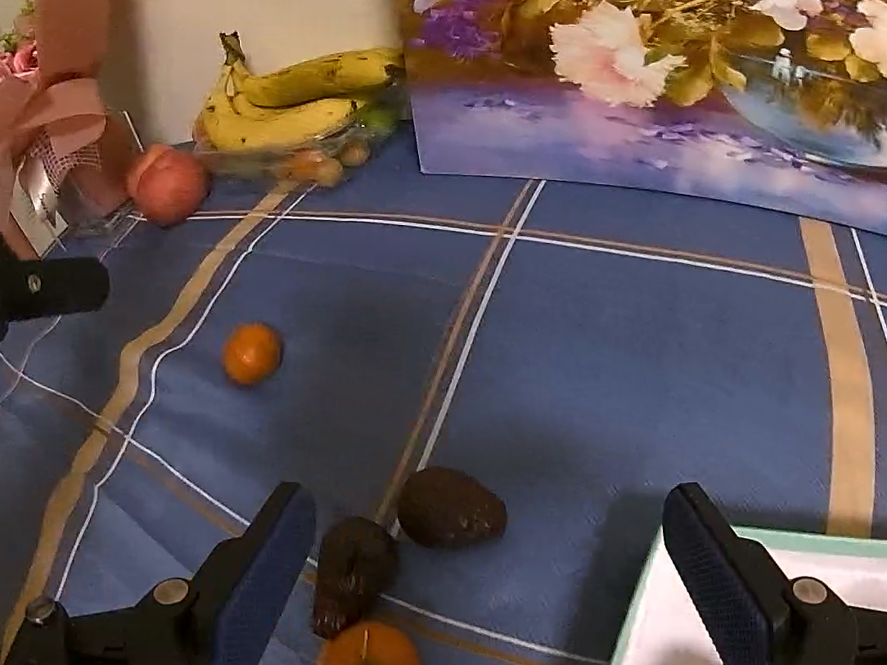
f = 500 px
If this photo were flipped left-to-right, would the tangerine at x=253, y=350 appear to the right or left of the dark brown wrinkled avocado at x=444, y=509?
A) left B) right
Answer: B
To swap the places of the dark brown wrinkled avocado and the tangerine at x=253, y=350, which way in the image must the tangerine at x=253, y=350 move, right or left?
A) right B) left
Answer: A
